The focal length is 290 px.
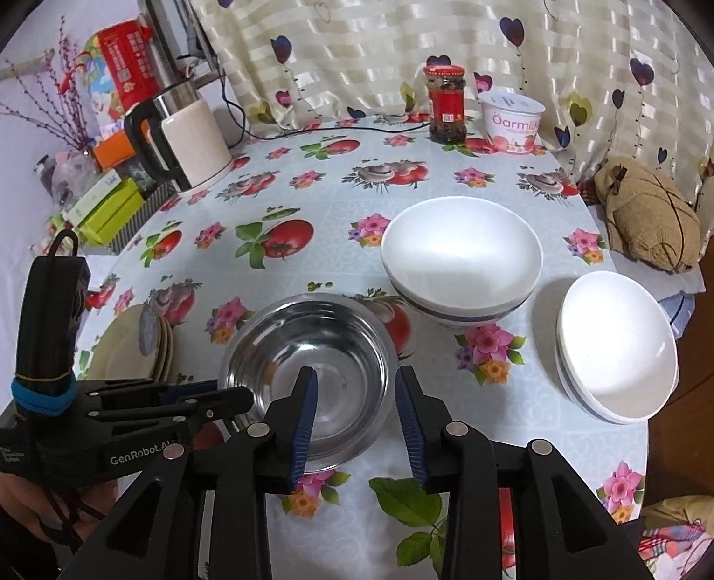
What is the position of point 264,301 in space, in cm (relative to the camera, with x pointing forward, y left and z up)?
(27.8, 9.3, -1.1)

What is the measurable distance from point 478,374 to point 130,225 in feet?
2.197

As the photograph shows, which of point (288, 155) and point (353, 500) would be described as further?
point (288, 155)

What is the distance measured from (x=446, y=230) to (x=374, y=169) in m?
0.232

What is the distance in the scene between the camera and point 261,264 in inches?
12.34

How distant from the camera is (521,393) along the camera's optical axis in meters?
0.176

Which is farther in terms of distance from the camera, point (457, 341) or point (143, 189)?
point (143, 189)

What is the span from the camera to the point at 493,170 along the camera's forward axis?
0.353 metres

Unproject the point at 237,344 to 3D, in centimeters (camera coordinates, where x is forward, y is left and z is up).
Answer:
(18.2, 8.1, -3.7)

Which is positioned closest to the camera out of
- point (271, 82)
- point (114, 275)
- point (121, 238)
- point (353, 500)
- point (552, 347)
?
point (353, 500)

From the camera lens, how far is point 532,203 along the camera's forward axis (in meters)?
0.297

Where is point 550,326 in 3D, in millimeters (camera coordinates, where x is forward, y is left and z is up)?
(201, -163, -29)

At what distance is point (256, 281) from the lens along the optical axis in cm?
29.8

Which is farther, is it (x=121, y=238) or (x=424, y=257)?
(x=121, y=238)

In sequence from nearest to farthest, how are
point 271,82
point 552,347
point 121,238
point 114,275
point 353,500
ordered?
point 353,500 < point 552,347 < point 114,275 < point 121,238 < point 271,82

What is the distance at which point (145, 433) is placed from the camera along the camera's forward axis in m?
0.084

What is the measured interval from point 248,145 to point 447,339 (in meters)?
0.660

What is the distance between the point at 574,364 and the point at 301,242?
0.945ft

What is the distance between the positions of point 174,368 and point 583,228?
48.1 cm

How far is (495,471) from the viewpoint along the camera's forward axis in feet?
0.173

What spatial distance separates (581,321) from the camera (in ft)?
0.507

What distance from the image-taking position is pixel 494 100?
345 mm

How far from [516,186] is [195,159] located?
0.554m
